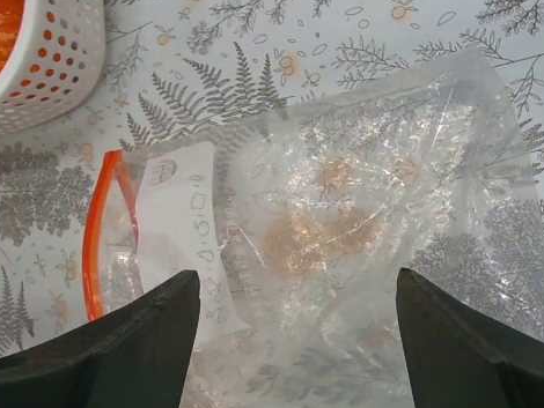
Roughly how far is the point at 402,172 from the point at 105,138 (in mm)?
235

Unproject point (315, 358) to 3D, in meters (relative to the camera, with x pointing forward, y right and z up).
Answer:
(0.289, 0.028, -0.100)

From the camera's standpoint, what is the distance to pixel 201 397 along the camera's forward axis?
322 mm

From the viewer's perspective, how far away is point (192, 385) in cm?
32.6

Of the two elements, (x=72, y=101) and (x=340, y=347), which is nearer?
(x=340, y=347)

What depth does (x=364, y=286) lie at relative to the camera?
0.278 meters

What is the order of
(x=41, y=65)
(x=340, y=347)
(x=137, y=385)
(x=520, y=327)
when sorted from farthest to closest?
(x=41, y=65)
(x=340, y=347)
(x=520, y=327)
(x=137, y=385)

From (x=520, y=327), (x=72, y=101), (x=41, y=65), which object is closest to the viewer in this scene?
(x=520, y=327)

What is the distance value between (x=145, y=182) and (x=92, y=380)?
22.5 centimetres

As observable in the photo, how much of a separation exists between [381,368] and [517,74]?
18.9 cm

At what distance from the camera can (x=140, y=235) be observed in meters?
0.274

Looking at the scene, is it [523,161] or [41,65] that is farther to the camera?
[41,65]

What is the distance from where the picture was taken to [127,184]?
32.9cm

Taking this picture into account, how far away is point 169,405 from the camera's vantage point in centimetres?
11.7

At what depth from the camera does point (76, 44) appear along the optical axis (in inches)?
13.01

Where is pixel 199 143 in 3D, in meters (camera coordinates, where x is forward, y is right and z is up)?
(0.302, -0.047, 0.039)

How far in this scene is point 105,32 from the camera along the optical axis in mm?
377

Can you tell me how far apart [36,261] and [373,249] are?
0.289 metres

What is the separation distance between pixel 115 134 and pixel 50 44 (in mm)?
81

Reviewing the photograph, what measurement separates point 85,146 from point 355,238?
0.237m

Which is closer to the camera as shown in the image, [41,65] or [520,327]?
[520,327]

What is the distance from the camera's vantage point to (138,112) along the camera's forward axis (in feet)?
1.179

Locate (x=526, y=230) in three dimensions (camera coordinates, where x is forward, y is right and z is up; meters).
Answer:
(0.242, 0.141, -0.015)
